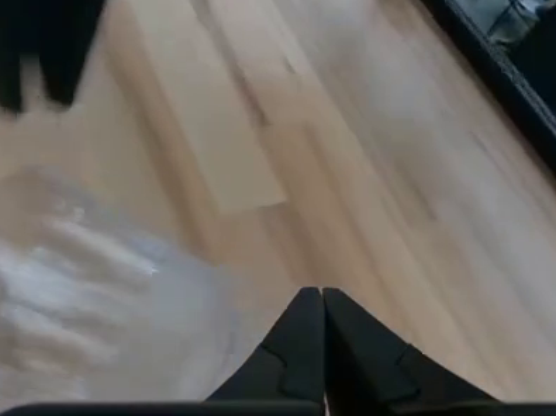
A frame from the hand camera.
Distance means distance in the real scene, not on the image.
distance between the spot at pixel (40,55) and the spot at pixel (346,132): 19cm
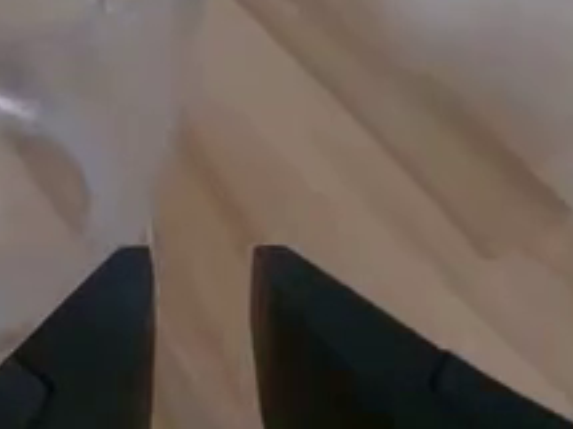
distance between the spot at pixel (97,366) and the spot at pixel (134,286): 2cm
